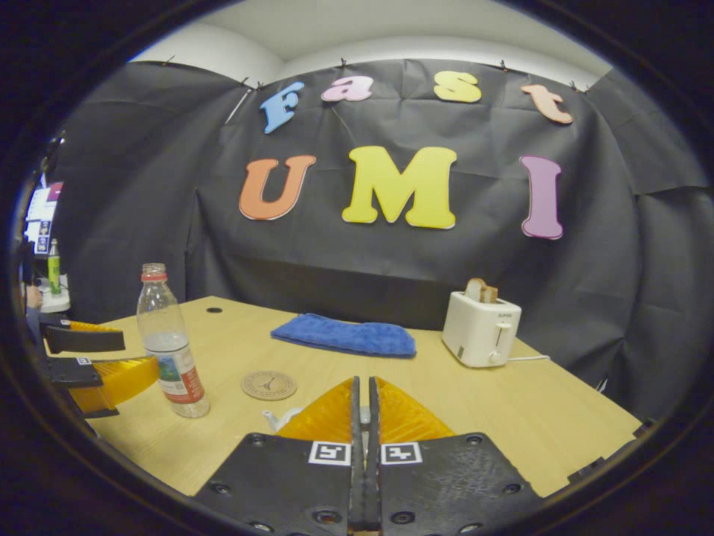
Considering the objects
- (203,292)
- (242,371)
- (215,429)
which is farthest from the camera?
(203,292)

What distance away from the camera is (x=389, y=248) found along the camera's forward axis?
2.455 ft

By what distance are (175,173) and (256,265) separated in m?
0.65

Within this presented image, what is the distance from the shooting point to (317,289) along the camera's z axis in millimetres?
821

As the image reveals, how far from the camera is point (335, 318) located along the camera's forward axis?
0.82m

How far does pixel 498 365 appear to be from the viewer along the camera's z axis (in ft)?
1.46

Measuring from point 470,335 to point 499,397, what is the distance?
176mm

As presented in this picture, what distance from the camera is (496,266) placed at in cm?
65.2

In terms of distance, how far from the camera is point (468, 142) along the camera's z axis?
26.06 inches

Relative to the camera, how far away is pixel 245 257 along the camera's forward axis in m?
0.86

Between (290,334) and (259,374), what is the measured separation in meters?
0.21

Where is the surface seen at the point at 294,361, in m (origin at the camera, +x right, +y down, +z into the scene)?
(-0.130, 0.216, 0.463)

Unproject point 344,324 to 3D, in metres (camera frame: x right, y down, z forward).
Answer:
(-0.036, 0.187, 0.700)

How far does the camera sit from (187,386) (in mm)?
207

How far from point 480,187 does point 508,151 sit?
20.1 cm

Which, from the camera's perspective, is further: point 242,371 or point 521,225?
point 521,225

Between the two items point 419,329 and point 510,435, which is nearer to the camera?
point 510,435

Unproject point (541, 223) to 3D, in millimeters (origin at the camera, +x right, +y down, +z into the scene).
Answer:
(549, -167, 577)

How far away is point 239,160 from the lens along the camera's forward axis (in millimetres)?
846

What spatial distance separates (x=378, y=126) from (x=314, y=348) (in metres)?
0.84

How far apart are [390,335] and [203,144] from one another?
45.86 inches

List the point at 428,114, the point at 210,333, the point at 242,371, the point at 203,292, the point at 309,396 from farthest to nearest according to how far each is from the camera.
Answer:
the point at 203,292, the point at 428,114, the point at 210,333, the point at 242,371, the point at 309,396
